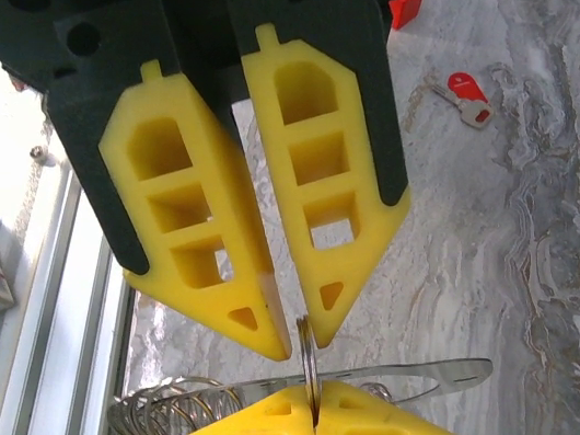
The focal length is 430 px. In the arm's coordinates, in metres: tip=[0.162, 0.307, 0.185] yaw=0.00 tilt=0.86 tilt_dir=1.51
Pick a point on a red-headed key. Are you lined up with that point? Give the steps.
Red-headed key: at (464, 91)
Going straight down, the gripper lands at: (293, 425)
Error right in the image ≈ 0.136 m
Error up in the image ≈ 0.245 m
Image right, in the arm's axes = (cos(yaw), sin(yaw)) = (cos(0.00), sin(0.00)) = (1.000, 0.000)
Image up, in the arm's axes = (-sin(yaw), cos(yaw)) = (0.000, 1.000)
Move = error right × image right + error up × image up = 0.136 × (1.000, 0.000) + 0.245 × (0.000, 1.000) = (0.136, 0.245) m
Target = tip + move = (0.162, 0.307) + (0.136, 0.245) = (0.298, 0.552) m
Length of the move = √(0.136² + 0.245²) = 0.280 m
Lined up (within 0.02 m)? 0.280 ≥ 0.02, so no
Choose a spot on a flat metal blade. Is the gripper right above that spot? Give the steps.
Flat metal blade: at (451, 371)
Going straight down, the gripper lands at: (293, 425)
Error right in the image ≈ 0.095 m
Error up in the image ≈ 0.028 m
Image right, in the arm's axes = (cos(yaw), sin(yaw)) = (cos(0.00), sin(0.00)) = (1.000, 0.000)
Image up, in the arm's axes = (-sin(yaw), cos(yaw)) = (0.000, 1.000)
Move = error right × image right + error up × image up = 0.095 × (1.000, 0.000) + 0.028 × (0.000, 1.000) = (0.095, 0.028) m
Target = tip + move = (0.162, 0.307) + (0.095, 0.028) = (0.257, 0.335) m
Length of the move = √(0.095² + 0.028²) = 0.099 m
Lined up (within 0.02 m)? 0.099 ≥ 0.02, so no
